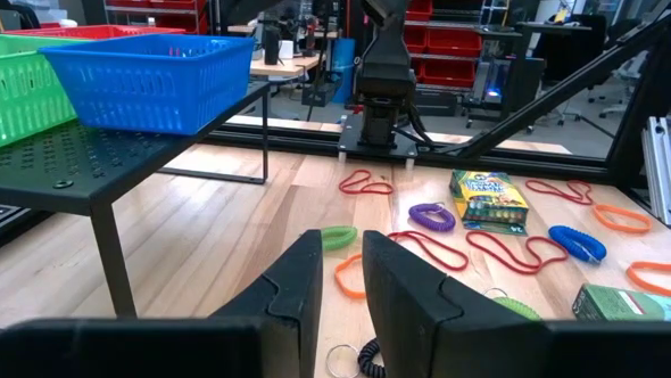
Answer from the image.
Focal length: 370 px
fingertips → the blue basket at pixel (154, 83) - 19.4cm.
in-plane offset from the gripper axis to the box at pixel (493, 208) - 20.3cm right; 11.7cm down.
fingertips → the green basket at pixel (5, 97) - 25.7cm.
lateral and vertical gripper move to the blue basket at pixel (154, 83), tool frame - 11.3cm left; 3.6cm up.
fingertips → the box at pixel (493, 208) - 38.0cm.
